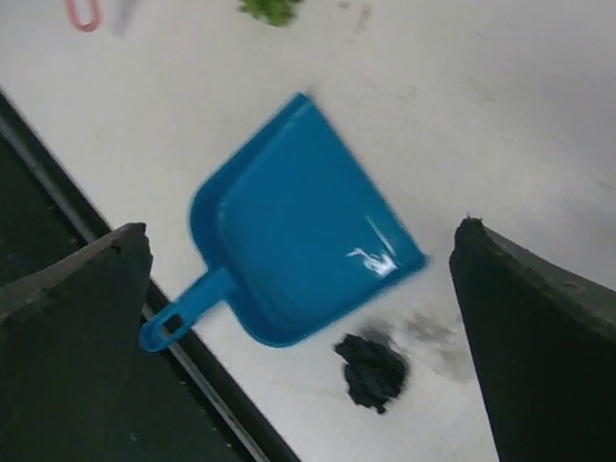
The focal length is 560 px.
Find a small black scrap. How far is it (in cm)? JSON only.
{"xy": [374, 370], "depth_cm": 30.0}
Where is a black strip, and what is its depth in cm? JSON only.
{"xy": [253, 421], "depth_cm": 35.7}
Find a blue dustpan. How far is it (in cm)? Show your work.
Position in the image: (302, 238)
Opposite edges: (201, 187), (308, 335)
Apparent size = sqrt((308 - 201)**2 + (335 - 187)**2) = 183 px
Actual size ~ 11.5 cm
Distance from the camera = focal length * actual size / apparent size = 560 * 11.5 / 183 = 35.2 cm
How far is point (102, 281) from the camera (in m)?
0.112
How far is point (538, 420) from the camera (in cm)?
9.4
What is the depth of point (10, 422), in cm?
7.8
